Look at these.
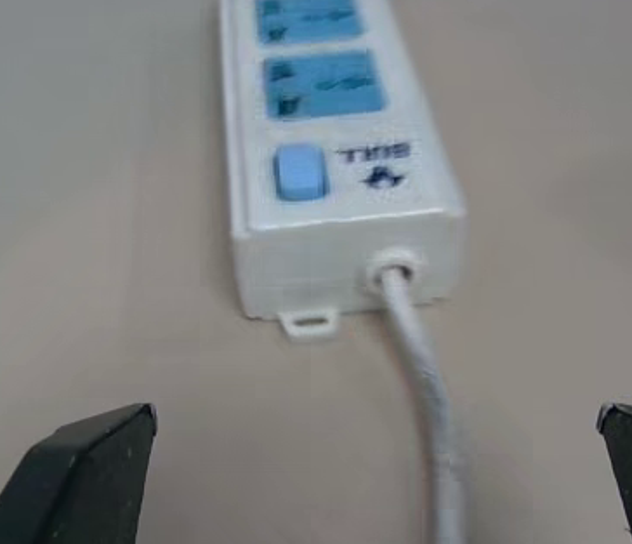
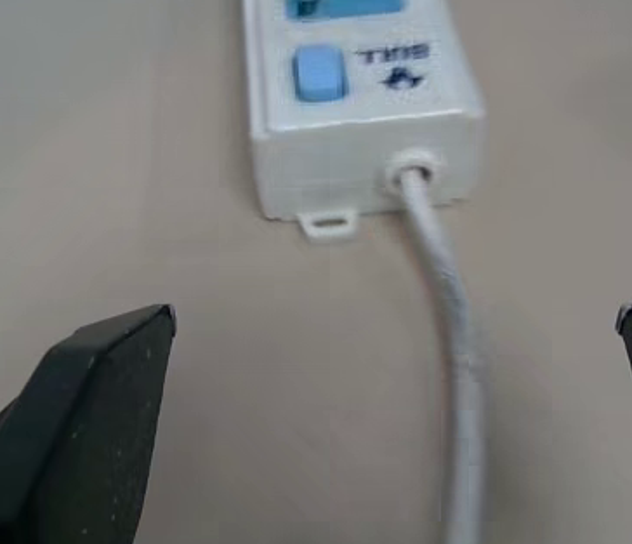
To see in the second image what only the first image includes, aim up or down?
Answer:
up
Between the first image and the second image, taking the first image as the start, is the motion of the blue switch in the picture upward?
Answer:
yes
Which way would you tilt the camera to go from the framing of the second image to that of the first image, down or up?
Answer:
up
